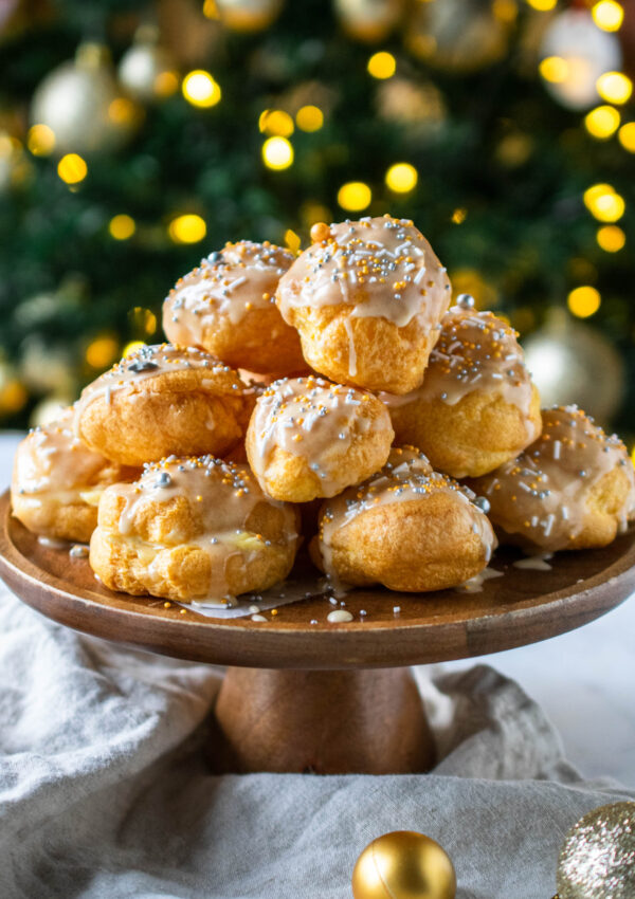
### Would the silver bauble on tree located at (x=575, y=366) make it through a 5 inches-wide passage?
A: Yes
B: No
A: Yes

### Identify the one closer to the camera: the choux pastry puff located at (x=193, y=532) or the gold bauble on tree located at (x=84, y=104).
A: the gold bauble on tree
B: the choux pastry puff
B: the choux pastry puff

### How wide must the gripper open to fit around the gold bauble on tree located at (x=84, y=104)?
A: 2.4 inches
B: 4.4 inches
A: 2.4 inches

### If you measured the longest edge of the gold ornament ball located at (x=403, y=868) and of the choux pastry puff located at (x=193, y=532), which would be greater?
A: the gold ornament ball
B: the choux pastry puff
B: the choux pastry puff

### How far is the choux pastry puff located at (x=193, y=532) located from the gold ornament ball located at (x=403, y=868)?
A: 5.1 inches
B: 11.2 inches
A: 5.1 inches

